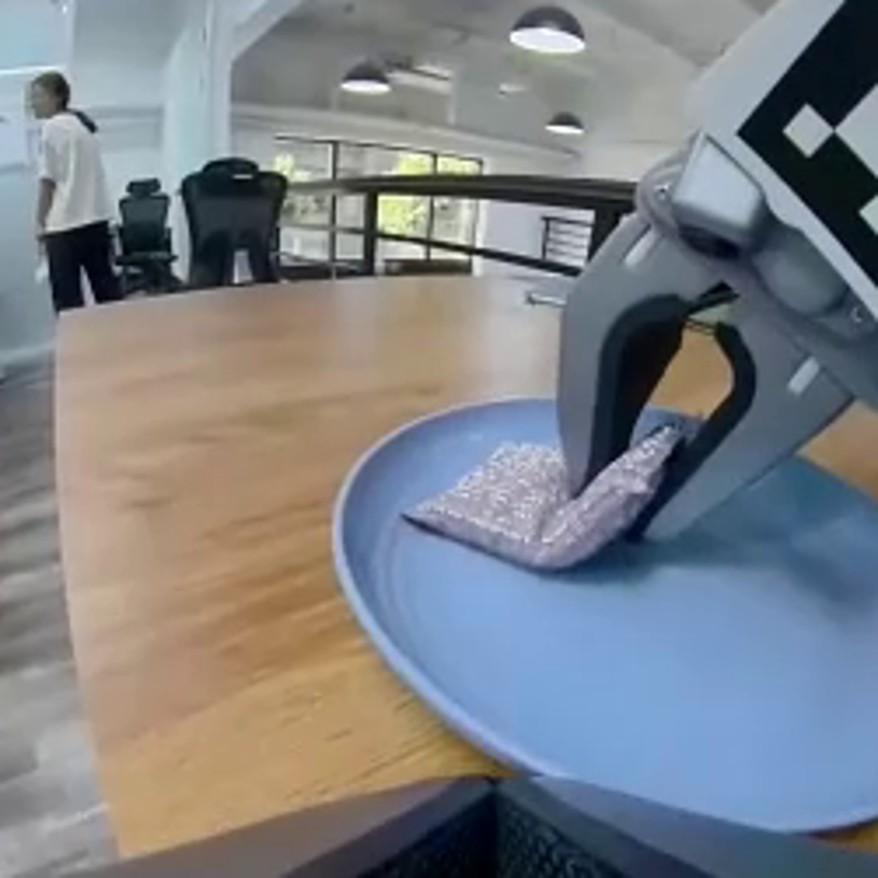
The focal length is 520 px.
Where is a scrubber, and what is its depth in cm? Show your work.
Pixel: (522, 498)
Endpoints: (411, 522), (654, 491)
Apparent span = √((654 - 411)² + (522 - 491)²) = 245 px
Actual span ≈ 10.0 cm
Depth = focal length · actual span / apparent span = 520 · 10.0 / 245 = 21.2 cm
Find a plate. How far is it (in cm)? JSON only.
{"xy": [792, 655], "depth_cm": 17.8}
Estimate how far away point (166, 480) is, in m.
0.25
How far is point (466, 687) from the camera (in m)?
0.15
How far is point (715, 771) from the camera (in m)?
0.14
